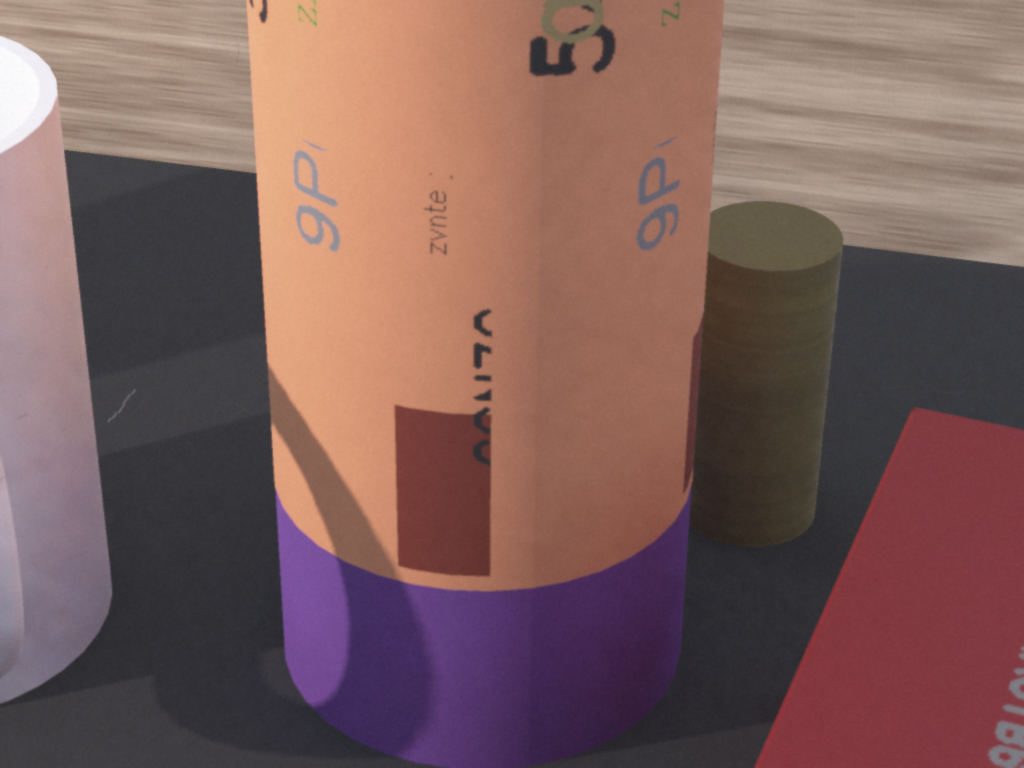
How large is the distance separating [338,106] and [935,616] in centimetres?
11.6

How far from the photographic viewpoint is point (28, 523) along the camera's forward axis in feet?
1.271

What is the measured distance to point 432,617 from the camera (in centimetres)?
37.0

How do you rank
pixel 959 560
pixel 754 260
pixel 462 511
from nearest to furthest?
pixel 959 560 < pixel 462 511 < pixel 754 260

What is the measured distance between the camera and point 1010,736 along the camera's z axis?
0.299 metres

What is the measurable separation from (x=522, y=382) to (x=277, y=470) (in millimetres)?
61

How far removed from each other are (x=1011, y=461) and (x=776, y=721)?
7.8 cm

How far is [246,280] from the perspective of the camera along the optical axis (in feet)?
1.751

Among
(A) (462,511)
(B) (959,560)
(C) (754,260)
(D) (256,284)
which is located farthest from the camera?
(D) (256,284)

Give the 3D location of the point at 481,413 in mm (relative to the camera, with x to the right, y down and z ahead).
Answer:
(-5, 5, 347)

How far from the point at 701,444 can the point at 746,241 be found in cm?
4.4

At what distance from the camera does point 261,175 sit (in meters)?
0.353

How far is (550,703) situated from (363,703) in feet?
0.110

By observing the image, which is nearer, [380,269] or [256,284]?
[380,269]

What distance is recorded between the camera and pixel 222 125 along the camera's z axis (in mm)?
865

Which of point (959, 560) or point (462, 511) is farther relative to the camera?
point (462, 511)

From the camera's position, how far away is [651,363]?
35.5 cm

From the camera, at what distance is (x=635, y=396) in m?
0.356

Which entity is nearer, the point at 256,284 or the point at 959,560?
the point at 959,560

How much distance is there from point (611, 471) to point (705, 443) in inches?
3.10

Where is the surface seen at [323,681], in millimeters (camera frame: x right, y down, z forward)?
(-34, 54, 393)

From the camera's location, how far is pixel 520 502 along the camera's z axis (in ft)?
1.170

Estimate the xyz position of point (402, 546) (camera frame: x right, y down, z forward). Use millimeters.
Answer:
(-18, 27, 363)
